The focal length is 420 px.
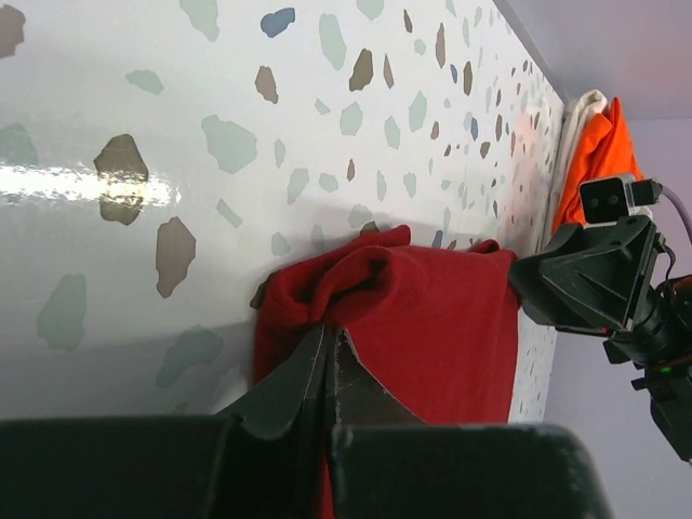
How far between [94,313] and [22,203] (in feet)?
0.092

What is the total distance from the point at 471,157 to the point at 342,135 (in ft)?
0.455

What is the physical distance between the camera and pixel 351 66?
0.160 meters

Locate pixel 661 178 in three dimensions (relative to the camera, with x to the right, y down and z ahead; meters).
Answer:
(0.488, -0.133, 0.659)

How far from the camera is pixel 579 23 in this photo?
0.339 metres

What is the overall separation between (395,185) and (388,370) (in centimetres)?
8.5

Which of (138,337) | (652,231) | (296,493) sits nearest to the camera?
(296,493)

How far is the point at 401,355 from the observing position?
7.39 inches

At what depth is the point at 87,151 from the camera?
0.297 ft

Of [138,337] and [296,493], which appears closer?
[296,493]

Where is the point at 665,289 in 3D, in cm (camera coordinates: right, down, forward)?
(28.4, 2.4, 37.8)

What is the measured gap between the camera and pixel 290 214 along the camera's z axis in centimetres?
14.5

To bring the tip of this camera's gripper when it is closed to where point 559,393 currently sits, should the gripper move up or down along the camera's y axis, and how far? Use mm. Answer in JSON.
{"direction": "down", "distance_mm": 208}

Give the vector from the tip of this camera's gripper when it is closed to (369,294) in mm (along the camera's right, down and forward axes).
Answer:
(14, -13, 1)

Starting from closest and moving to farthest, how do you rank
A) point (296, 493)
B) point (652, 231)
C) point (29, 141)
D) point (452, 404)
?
point (296, 493) → point (29, 141) → point (452, 404) → point (652, 231)

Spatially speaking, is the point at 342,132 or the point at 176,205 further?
the point at 342,132

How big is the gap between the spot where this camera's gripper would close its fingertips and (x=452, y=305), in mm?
81

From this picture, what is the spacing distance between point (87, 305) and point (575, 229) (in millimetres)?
383

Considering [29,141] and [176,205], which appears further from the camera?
[176,205]

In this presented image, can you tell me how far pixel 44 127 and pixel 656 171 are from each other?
2.637ft

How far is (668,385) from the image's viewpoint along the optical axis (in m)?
0.361

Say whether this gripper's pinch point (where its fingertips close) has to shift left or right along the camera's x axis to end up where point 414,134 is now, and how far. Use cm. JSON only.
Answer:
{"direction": "right", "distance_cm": 3.8}

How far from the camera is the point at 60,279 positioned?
90mm

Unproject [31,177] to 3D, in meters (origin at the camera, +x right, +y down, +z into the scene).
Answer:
(-0.064, -0.017, 0.083)

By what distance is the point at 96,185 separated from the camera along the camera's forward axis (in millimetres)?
93

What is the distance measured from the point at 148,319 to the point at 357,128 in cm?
10.6

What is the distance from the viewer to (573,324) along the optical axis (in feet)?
1.116
